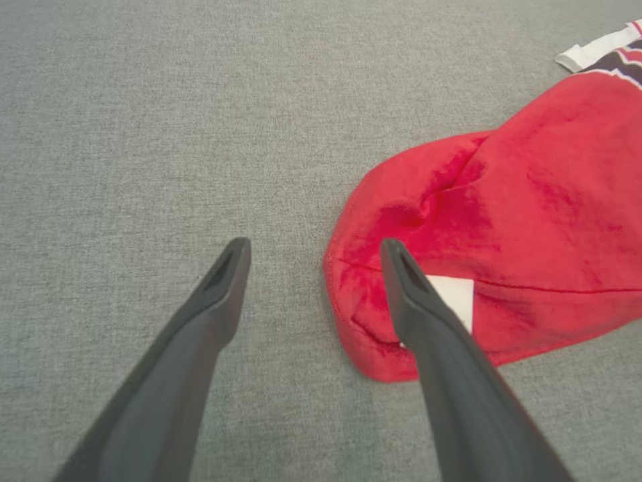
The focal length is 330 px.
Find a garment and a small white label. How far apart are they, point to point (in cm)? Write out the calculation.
Garment: at (565, 206), depth: about 13.7 cm
Small white label: at (455, 288), depth: about 12.8 cm
Difference across the image: about 6.2 cm
Depth difference = 13.7 - 12.8 = 0.9 cm
Total distance = sqrt(difference across the image^2 + depth difference^2) = sqrt(6.2^2 + 0.9^2) = 6.3 cm
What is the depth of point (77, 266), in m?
0.136
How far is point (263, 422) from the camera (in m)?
0.122
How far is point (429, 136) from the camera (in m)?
0.184
